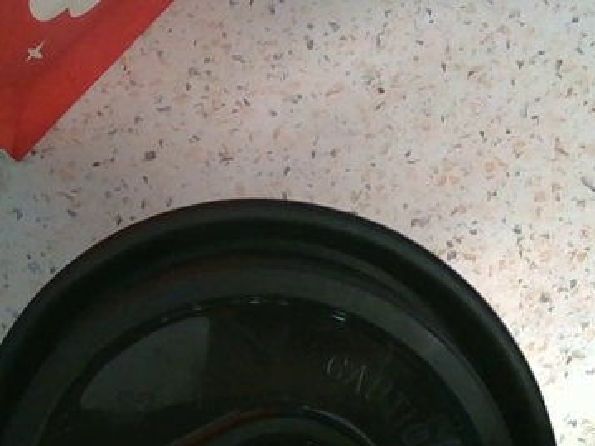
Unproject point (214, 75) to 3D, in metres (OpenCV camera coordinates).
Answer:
(-0.027, -0.047, 0.209)

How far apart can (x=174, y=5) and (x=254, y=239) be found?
0.458 feet

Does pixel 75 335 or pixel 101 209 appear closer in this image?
pixel 75 335

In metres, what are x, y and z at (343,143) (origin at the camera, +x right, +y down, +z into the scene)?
(0.015, -0.025, 0.210)

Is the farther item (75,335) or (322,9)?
(322,9)

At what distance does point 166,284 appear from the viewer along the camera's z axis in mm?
88

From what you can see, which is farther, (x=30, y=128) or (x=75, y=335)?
(x=30, y=128)

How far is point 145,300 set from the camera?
88 mm

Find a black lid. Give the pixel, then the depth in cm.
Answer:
[267,420], 8.8 cm

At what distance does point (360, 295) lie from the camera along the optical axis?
3.54 inches

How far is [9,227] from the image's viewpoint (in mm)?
201

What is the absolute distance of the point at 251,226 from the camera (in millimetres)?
95

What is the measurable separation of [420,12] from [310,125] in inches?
2.03

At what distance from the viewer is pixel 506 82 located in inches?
8.43

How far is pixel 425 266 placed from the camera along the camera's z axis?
0.098 m

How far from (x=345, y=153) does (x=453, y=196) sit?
0.037 metres

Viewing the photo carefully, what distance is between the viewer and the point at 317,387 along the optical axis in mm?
90
